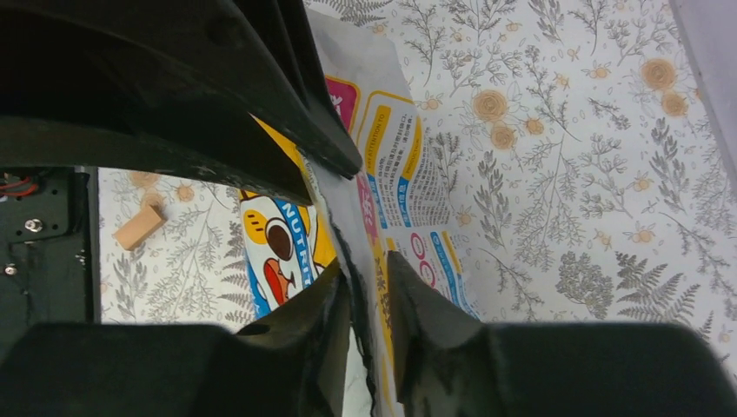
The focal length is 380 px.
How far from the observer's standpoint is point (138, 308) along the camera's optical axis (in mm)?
402

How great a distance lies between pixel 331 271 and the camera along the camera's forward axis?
0.387 feet

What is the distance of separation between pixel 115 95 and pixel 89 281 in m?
0.407

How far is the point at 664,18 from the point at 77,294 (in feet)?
2.453

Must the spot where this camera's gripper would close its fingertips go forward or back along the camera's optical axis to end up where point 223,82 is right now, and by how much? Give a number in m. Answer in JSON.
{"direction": "back", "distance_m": 0.055}

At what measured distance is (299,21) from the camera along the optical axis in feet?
0.437

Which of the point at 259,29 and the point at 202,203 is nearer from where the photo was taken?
the point at 259,29

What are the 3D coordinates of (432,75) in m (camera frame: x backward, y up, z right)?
(-0.443, 0.162, 0.071)

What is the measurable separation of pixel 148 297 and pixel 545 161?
463 millimetres

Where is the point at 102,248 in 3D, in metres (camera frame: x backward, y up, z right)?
(-0.415, -0.039, -0.300)

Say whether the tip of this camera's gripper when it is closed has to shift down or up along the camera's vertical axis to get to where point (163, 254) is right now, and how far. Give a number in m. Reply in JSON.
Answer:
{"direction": "down", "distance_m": 0.028}

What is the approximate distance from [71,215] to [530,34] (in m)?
0.572

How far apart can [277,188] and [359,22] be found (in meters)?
0.387

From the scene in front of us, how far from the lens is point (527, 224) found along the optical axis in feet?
1.340

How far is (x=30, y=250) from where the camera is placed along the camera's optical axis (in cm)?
41.4

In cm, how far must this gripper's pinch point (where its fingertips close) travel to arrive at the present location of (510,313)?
29.6

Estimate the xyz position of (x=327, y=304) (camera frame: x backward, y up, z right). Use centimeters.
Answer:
(-9.1, -2.2, -1.1)

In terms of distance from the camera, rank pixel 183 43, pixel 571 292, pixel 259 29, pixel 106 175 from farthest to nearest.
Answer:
pixel 106 175 > pixel 571 292 > pixel 259 29 > pixel 183 43

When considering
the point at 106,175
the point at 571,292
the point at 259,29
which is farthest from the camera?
the point at 106,175

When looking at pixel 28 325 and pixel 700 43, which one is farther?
pixel 700 43

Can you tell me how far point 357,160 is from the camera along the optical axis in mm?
150

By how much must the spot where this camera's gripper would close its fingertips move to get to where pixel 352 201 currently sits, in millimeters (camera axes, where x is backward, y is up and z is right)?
(-2, 23, -7)

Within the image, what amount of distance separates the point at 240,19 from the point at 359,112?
117 millimetres

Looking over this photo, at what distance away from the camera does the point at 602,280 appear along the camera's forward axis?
39.6 centimetres

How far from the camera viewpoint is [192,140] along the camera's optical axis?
115 millimetres

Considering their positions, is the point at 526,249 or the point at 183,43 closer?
the point at 183,43

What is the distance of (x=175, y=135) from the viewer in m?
0.110
